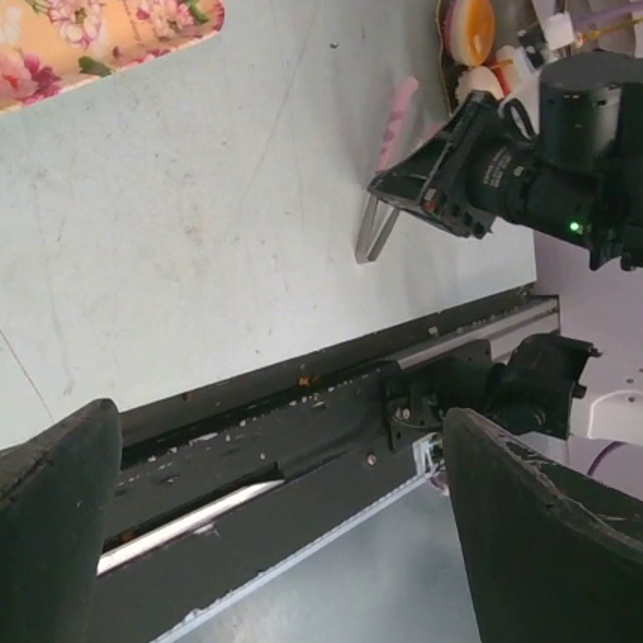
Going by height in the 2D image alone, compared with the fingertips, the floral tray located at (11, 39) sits higher.
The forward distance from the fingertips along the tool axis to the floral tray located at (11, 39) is 27.2 centimetres.
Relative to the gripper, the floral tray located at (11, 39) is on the left.
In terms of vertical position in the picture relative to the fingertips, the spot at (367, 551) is further down.
